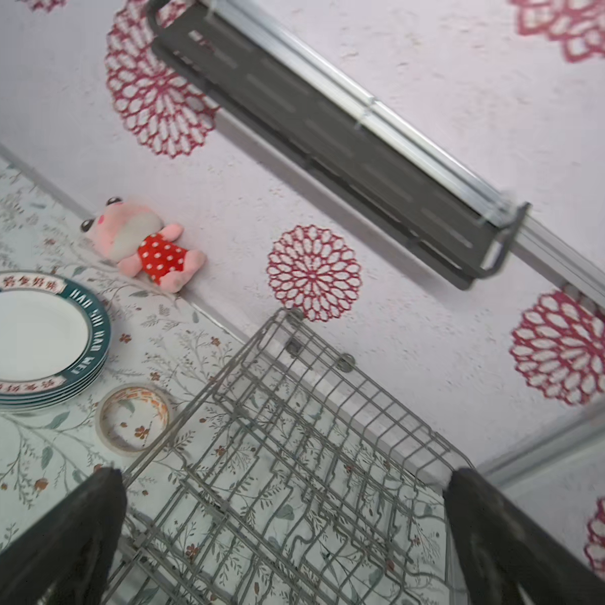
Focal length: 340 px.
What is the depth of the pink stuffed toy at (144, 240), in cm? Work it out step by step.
True size: about 10.9 cm
Edge pixels: (120, 270), (161, 221)
Size in pixels = sqrt((161 - 120)^2 + (270 - 221)^2) = 64 px
Distance from the camera = focal length * true size / size in pixels = 340 * 10.9 / 64 = 57.9 cm
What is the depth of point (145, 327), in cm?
54.8
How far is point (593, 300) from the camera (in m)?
0.453
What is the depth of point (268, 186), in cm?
54.9
